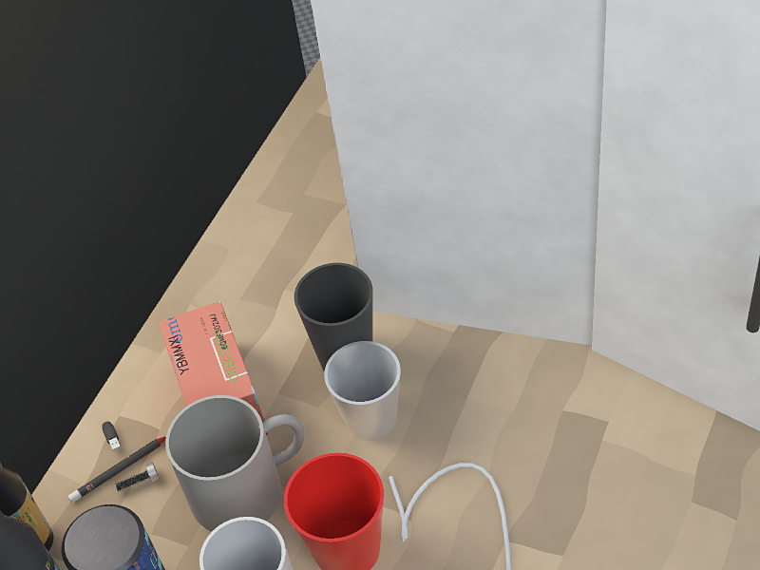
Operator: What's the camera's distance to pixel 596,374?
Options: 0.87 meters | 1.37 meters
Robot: 1.37 meters
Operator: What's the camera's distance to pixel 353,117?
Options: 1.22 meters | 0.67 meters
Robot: 1.22 meters
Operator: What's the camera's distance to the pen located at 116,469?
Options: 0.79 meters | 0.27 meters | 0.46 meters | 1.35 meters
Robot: 1.35 meters
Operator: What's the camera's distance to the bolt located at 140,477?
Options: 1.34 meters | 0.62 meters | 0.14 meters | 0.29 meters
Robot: 1.34 meters
